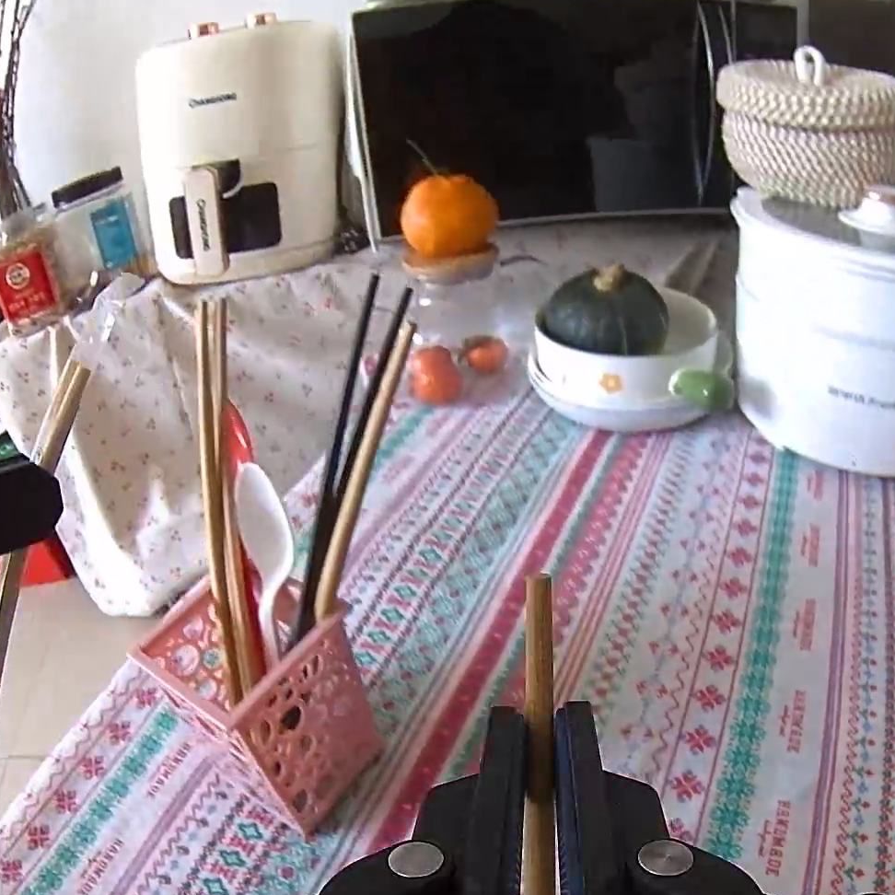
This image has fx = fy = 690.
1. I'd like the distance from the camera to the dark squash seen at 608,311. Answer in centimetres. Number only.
51.4
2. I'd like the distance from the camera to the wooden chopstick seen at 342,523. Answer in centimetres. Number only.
26.8
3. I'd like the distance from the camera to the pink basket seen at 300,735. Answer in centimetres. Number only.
27.4
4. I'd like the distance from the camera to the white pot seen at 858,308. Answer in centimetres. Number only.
40.0
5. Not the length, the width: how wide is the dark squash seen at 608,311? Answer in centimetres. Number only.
10.4
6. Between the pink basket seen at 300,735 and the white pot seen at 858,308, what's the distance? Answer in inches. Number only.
16.3
